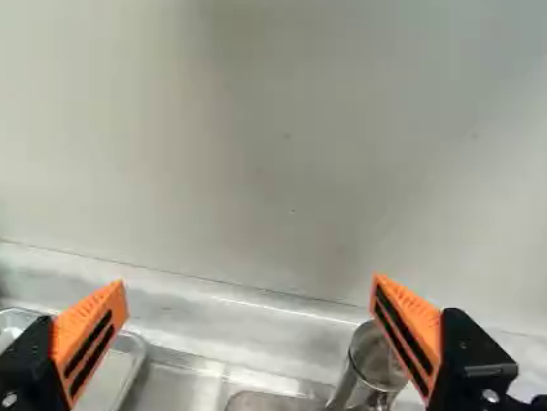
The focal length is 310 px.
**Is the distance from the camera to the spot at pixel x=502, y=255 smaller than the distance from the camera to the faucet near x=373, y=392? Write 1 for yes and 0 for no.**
0

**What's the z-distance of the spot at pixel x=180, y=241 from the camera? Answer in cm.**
About 35.5 centimetres.

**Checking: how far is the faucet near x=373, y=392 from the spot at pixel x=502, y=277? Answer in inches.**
About 7.2 inches.

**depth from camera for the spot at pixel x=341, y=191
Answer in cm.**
About 29.1 centimetres.

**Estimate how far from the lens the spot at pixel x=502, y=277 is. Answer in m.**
About 0.323 metres.

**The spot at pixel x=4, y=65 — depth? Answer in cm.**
About 25.8 centimetres.

